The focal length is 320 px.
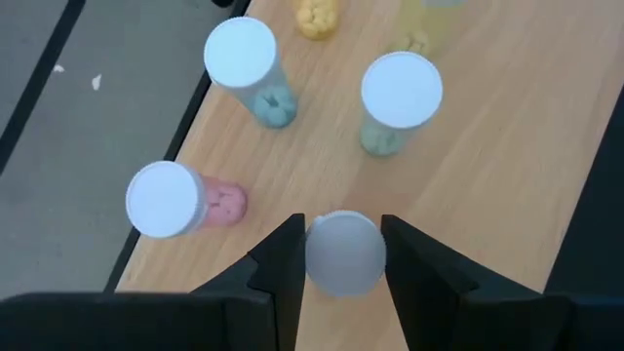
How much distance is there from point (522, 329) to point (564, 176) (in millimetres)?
143

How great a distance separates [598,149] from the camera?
15.2 centimetres

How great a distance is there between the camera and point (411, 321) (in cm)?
8.1

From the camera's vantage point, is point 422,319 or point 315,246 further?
point 315,246

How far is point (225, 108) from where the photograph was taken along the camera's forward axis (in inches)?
6.55

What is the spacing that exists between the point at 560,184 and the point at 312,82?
0.132 meters

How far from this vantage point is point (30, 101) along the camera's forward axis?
982mm

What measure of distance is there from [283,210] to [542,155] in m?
0.130

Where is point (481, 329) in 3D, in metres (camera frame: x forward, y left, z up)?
(0.052, -0.028, -0.025)

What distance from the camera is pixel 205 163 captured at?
0.164 m

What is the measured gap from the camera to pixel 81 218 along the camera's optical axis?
37.16 inches

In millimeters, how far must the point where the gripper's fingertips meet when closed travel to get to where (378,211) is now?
51

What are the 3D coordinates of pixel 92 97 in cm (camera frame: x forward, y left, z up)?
(98.0, 69.7, 25.3)

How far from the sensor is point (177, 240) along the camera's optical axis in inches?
6.31

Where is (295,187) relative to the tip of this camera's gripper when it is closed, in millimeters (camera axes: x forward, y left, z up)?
(50, 19, 14)

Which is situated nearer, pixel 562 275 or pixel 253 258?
pixel 253 258

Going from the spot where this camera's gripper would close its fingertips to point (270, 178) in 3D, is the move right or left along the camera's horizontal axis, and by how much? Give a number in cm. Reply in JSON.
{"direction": "left", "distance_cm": 3.2}

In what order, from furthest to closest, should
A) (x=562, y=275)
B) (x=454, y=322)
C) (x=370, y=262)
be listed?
(x=562, y=275) > (x=370, y=262) > (x=454, y=322)

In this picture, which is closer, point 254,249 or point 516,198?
point 254,249

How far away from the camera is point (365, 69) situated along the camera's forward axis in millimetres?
164

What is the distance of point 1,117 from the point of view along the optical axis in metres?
0.980

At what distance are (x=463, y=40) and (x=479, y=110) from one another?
3.8 centimetres

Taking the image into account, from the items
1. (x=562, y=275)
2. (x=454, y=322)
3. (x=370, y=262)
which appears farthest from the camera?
(x=562, y=275)

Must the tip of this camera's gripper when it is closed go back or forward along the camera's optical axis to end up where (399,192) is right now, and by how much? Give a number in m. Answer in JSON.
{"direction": "forward", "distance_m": 0.046}

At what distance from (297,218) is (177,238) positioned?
0.087 metres

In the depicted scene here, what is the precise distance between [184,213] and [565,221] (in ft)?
0.553

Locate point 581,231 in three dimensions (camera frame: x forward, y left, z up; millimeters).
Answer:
(151, -129, -26)
